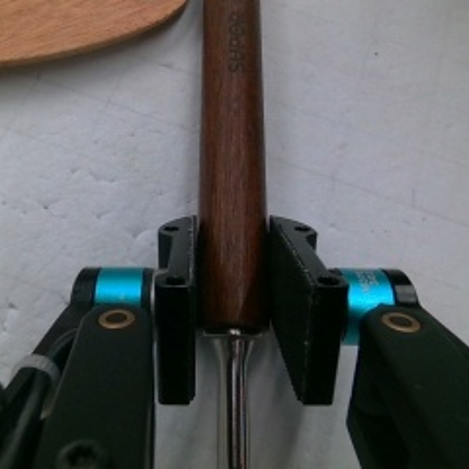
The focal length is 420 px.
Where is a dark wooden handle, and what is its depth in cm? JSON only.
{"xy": [233, 170], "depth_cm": 9.3}
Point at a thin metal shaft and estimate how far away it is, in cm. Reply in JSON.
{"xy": [233, 342], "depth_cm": 8.7}
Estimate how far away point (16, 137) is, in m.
0.122
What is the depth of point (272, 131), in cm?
12.7
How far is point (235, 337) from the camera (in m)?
0.086
